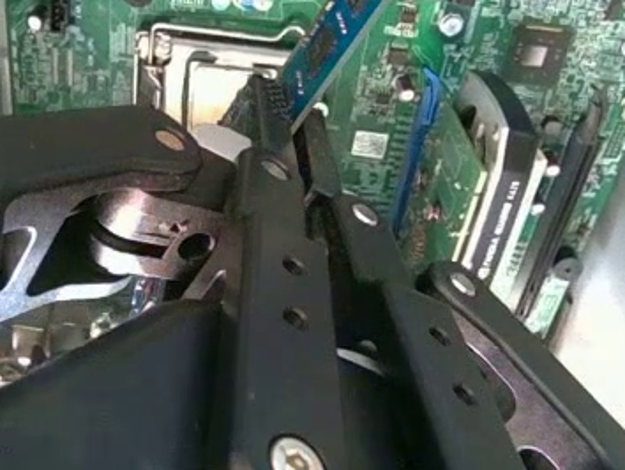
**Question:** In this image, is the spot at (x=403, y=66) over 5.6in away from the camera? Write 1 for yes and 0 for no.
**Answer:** 1

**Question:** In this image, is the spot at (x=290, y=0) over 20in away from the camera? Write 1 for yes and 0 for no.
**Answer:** 0

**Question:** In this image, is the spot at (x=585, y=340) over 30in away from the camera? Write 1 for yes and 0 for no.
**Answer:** 0

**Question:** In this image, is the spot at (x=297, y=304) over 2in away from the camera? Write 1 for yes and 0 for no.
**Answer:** 1

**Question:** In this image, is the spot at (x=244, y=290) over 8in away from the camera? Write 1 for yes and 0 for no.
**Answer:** 0

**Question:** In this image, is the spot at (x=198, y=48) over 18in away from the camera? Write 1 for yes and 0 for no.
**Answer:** 0

